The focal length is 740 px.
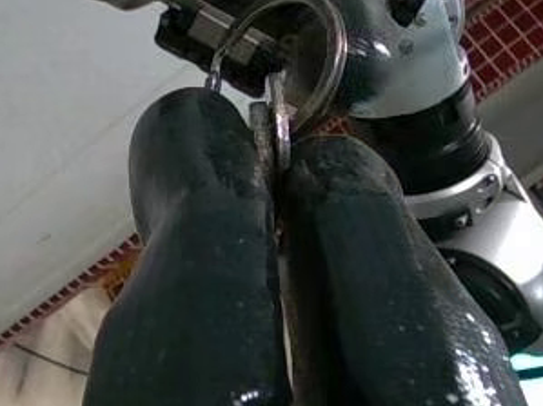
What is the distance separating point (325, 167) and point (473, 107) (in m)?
0.260

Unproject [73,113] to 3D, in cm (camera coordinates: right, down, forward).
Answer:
(-20.3, -9.2, 73.9)

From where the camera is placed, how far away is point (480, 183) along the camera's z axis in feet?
1.111

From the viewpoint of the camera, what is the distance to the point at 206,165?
7.6cm

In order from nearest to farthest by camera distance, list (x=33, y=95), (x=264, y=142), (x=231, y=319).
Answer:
1. (x=231, y=319)
2. (x=264, y=142)
3. (x=33, y=95)

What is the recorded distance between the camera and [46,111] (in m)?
0.696

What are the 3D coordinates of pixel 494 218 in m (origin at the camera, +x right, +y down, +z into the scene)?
(0.099, 0.006, 0.341)

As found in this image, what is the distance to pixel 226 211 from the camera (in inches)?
2.70

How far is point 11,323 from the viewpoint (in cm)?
125.6

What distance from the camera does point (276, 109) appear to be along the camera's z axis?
0.102 meters

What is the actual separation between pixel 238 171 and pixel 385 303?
20 millimetres

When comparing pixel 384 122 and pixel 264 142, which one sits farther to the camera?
pixel 384 122

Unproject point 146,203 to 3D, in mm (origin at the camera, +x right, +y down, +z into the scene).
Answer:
(-14, 0, 84)

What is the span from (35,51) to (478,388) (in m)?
0.584

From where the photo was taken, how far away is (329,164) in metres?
0.084

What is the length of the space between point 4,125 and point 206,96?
2.042ft

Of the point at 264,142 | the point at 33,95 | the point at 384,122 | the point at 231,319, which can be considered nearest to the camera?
the point at 231,319

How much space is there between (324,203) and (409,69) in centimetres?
22.3

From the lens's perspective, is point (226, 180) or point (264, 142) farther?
point (264, 142)

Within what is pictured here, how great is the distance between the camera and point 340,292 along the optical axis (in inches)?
2.71

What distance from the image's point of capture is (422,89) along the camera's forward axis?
0.298 metres

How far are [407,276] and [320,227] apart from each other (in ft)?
0.034

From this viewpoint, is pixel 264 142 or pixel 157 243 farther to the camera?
pixel 264 142
